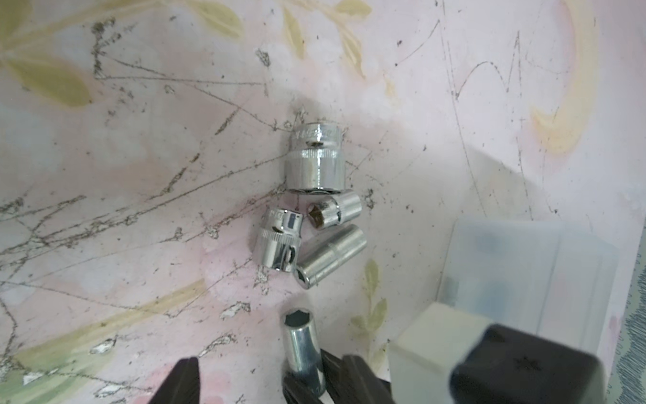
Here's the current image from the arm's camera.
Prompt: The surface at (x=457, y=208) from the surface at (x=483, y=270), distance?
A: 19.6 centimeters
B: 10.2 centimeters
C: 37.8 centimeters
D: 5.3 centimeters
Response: D: 5.3 centimeters

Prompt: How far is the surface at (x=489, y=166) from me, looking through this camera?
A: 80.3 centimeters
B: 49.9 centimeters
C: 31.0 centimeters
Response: C: 31.0 centimeters

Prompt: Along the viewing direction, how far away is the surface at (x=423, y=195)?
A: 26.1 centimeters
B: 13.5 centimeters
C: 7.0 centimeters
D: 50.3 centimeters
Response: A: 26.1 centimeters

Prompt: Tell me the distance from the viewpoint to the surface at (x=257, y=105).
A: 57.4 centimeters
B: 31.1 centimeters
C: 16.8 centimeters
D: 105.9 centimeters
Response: C: 16.8 centimeters

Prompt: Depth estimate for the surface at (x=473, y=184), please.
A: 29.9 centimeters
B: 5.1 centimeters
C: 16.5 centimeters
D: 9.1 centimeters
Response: A: 29.9 centimeters

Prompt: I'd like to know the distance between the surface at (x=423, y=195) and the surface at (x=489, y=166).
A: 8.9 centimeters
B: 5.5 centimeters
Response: A: 8.9 centimeters

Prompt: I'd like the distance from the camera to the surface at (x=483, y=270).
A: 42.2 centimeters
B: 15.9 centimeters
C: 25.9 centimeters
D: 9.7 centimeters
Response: C: 25.9 centimeters

